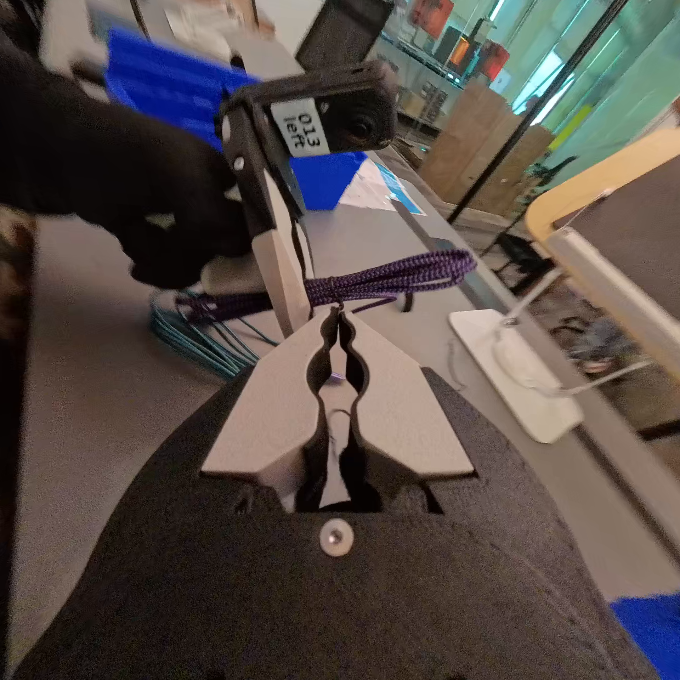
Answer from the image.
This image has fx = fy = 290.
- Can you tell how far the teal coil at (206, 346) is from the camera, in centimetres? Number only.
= 25.7
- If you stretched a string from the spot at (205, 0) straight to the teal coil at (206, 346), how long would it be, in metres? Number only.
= 1.730
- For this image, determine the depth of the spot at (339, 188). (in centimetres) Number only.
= 47.7
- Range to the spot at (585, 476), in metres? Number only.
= 0.378
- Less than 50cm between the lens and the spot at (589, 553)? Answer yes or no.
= Yes
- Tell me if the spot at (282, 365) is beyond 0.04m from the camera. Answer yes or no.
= Yes
